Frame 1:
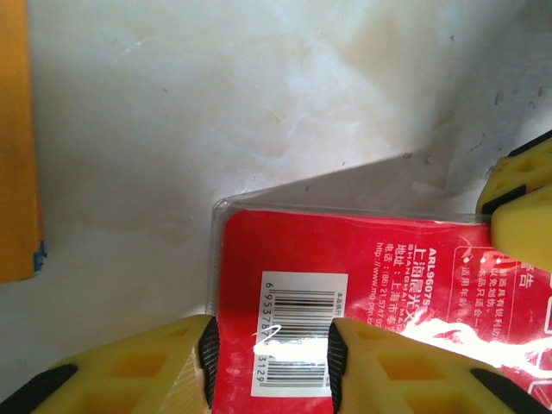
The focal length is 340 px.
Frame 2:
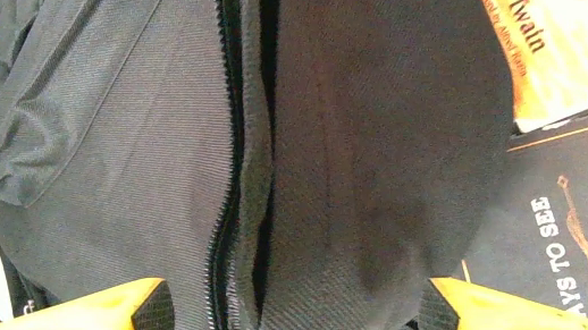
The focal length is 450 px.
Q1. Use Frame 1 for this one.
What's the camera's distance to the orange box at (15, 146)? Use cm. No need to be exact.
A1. Somewhere near 6cm.

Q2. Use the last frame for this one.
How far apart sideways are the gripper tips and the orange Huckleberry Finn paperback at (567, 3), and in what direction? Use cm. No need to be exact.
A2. It's 11cm right.

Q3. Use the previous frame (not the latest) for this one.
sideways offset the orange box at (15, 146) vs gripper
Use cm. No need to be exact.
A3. Estimate: 5cm left.

